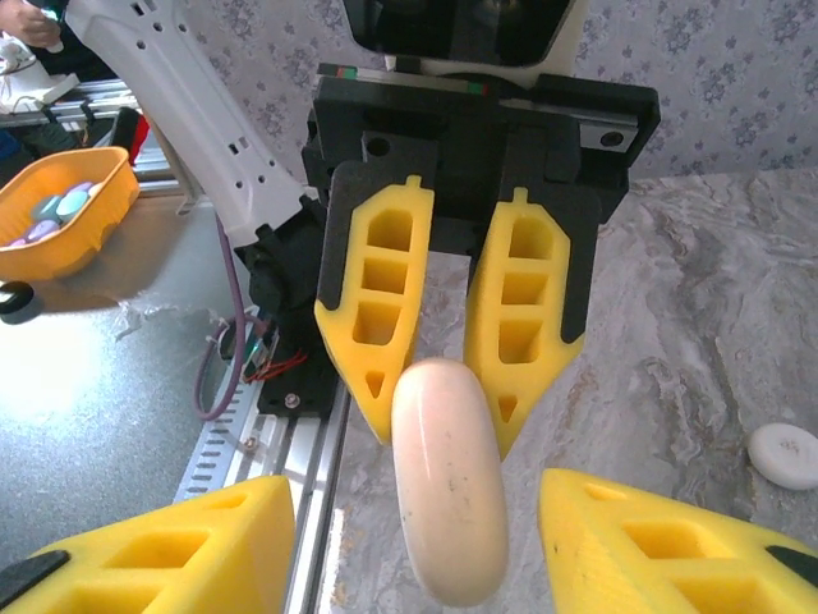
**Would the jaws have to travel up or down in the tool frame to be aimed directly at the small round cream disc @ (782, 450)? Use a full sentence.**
For pointing at the small round cream disc @ (782, 450), the required vertical shift in the gripper frame is down.

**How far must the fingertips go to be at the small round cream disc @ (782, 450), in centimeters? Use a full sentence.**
From the end effector fingertips to the small round cream disc @ (782, 450) it is 38.3 cm.

